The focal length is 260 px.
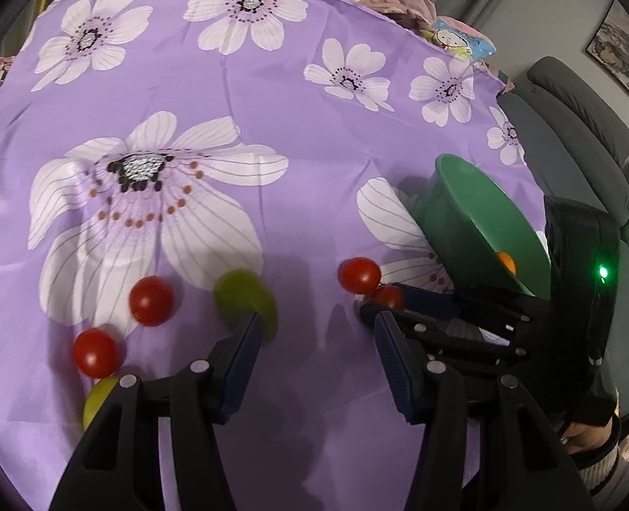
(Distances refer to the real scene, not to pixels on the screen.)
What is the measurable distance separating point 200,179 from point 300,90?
30.6cm

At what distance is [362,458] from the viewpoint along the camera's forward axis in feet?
0.397

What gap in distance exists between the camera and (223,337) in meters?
0.141

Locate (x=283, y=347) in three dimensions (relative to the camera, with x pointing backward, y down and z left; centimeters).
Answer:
(-15.1, 5.7, 2.0)

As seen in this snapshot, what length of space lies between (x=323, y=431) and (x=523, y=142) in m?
0.926

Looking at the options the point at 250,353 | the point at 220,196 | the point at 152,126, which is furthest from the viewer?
the point at 152,126

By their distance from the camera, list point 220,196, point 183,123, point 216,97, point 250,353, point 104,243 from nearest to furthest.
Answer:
1. point 250,353
2. point 104,243
3. point 220,196
4. point 183,123
5. point 216,97

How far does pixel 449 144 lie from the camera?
0.589m

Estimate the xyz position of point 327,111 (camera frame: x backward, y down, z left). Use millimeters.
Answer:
(-340, -214, -19)

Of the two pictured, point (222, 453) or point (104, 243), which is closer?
point (222, 453)

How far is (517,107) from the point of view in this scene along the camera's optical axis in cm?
59.8

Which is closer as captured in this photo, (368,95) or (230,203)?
(230,203)

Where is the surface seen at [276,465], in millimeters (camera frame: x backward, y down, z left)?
(-107, 117, 22)

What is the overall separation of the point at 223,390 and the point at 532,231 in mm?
380

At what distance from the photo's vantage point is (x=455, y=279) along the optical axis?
0.195 m

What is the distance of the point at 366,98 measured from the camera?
18.80 inches

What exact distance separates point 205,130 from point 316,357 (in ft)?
0.793

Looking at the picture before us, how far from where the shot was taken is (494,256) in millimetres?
156

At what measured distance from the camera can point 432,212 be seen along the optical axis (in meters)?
0.211

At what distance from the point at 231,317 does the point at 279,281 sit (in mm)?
54

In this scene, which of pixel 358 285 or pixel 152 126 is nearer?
pixel 358 285

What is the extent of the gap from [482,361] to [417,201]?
0.630 feet

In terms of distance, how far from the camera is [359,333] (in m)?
0.175
